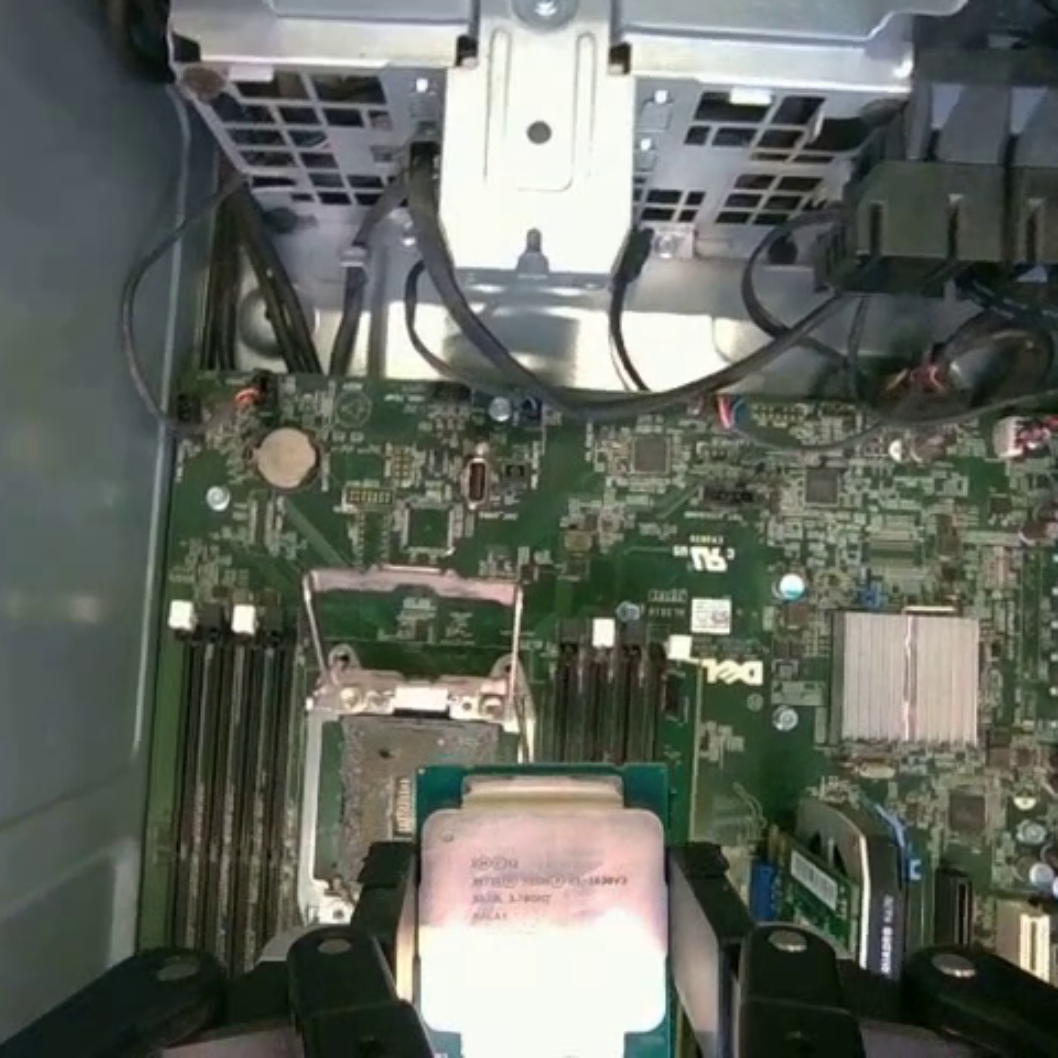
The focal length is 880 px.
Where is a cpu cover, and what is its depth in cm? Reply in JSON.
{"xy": [419, 587], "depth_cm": 29.4}
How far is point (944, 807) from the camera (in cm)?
28.7
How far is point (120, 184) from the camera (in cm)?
25.3
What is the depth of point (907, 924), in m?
0.277
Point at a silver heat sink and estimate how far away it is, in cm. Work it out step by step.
Pixel: (915, 673)
Edge pixels: (834, 677), (980, 680)
Size in the image = sqrt((980 - 834)^2 + (680 - 677)^2) = 146 px
Real size ≈ 4.6 cm
Depth = focal length * real size / size in the image = 880 * 4.6 / 146 = 27.7 cm
